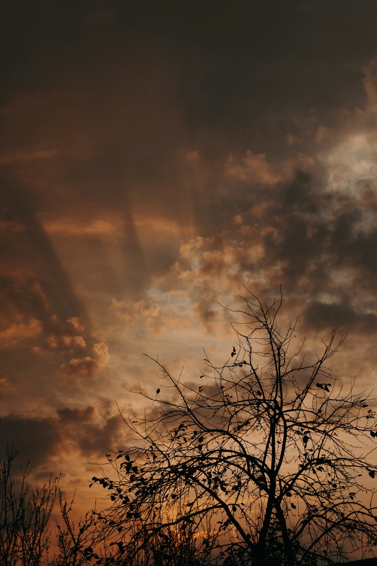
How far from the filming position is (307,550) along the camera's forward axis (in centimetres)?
1030

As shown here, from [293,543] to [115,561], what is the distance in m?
3.79

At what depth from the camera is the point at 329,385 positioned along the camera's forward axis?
11.7 m

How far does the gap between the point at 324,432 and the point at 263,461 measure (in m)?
1.52

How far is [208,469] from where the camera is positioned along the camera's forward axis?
35.1 ft

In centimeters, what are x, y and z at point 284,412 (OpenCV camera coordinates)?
(223, 303, 1146)

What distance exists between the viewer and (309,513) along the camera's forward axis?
1063cm

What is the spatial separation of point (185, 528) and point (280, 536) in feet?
7.33

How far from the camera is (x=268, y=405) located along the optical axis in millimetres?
11401

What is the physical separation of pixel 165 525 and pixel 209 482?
126 centimetres

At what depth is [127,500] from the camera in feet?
33.2

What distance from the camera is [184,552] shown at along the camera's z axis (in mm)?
10271

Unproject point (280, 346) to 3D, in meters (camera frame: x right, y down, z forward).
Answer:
(2.33, 1.62, 12.41)

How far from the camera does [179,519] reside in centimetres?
1043

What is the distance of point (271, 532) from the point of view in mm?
11209

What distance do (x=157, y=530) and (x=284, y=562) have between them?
12.2 ft

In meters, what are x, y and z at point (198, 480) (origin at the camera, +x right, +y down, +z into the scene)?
(0.21, 4.28, 10.56)

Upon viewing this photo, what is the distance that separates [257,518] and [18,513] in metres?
12.7
